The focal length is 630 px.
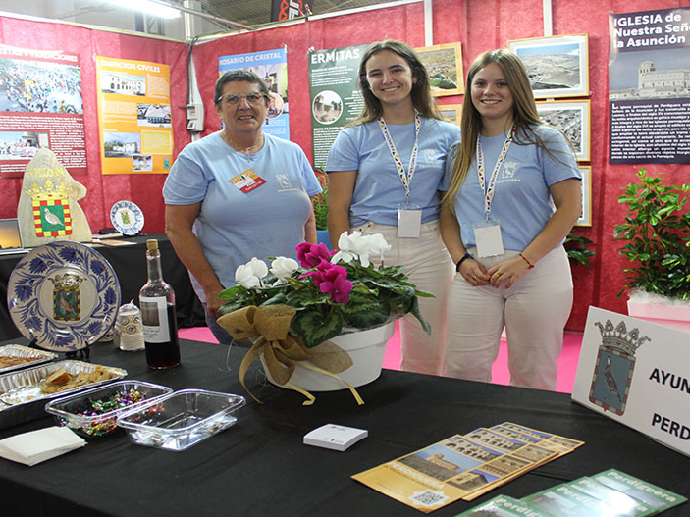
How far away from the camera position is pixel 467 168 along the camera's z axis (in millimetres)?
2139

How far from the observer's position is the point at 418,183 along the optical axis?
2220mm

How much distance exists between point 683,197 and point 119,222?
13.5 ft

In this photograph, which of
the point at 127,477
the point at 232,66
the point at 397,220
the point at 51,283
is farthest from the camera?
the point at 232,66

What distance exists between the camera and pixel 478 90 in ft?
6.89

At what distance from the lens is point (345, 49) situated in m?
5.04

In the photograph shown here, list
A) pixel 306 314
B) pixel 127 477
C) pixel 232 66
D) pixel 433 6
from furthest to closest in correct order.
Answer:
pixel 232 66, pixel 433 6, pixel 306 314, pixel 127 477

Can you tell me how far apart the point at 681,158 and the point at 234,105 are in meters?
3.13

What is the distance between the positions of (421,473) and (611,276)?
3.69m

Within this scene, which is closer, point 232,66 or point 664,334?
point 664,334

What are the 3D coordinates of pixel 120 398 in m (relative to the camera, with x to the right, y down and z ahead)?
(-0.47, 0.30, 1.35)

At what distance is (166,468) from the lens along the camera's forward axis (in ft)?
3.53

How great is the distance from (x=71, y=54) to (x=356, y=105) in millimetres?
2317

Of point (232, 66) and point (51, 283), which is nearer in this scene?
point (51, 283)

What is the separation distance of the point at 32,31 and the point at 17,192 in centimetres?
124

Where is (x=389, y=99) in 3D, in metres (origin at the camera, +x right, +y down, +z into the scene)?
(0.16, -0.56, 2.21)

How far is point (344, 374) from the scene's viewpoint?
1.37 m

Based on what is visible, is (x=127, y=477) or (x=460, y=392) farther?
(x=460, y=392)

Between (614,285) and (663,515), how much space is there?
370 centimetres

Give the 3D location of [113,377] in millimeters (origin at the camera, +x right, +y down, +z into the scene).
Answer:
(-540, 277, 1488)

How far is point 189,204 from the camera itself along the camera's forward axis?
2.07 metres

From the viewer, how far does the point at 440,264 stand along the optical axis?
227 centimetres

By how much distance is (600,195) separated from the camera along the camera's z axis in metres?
4.23
